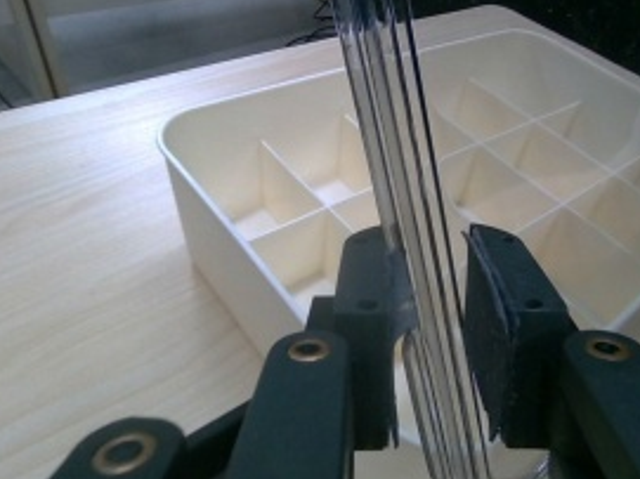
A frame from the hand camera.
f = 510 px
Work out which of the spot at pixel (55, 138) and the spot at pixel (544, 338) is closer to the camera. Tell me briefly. The spot at pixel (544, 338).
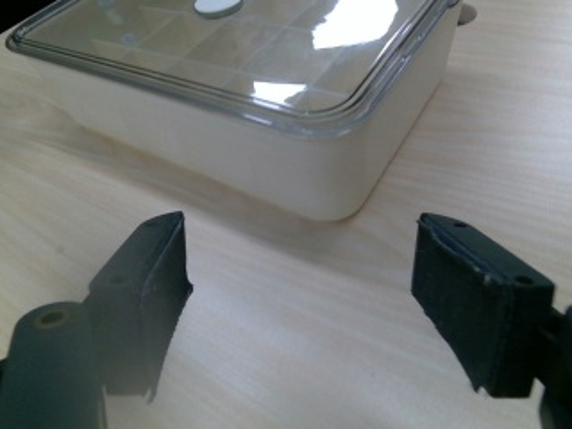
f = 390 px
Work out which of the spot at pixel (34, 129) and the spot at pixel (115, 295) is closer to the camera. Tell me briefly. The spot at pixel (115, 295).
